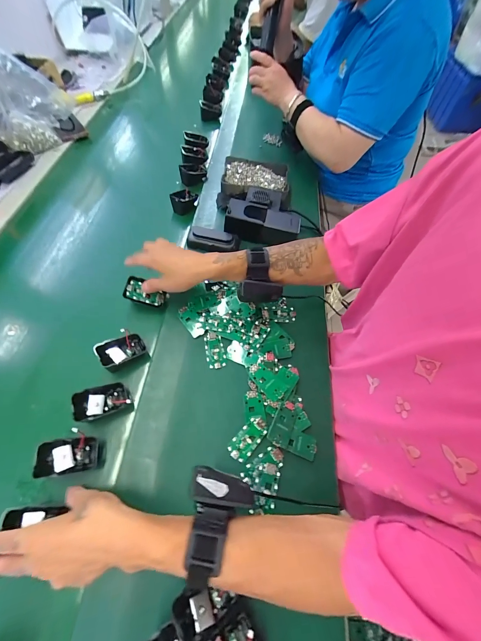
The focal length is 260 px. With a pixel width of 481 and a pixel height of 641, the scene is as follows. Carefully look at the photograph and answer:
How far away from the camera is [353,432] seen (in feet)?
1.151

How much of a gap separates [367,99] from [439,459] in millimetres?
699

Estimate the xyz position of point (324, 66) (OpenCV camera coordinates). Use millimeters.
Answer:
(217, -653, 670)

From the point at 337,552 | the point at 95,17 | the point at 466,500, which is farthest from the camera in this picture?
the point at 95,17

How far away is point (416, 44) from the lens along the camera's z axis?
495 millimetres

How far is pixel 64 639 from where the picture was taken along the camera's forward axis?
0.308 meters

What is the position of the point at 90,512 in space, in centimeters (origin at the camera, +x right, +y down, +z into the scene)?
(-15.0, 19.2, 26.0)

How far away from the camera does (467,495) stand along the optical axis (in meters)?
0.194

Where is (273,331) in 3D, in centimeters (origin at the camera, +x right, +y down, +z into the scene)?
(5.9, 1.9, 46.2)

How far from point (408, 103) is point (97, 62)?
3.937 ft

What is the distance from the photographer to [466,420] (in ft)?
0.621

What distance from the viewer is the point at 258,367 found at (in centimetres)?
41.7

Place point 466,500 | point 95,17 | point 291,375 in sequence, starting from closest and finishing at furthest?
1. point 466,500
2. point 291,375
3. point 95,17

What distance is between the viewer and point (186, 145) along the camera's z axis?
69.4 centimetres

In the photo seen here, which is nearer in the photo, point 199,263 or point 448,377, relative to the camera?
point 448,377

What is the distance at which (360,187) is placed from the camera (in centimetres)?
73.9

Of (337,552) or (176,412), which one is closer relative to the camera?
(337,552)

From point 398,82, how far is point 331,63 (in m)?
0.211

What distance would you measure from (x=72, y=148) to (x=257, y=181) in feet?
1.858

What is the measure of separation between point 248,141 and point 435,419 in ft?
3.493

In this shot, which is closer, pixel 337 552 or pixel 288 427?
pixel 337 552

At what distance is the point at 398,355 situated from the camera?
0.847ft

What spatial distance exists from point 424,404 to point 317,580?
183 millimetres
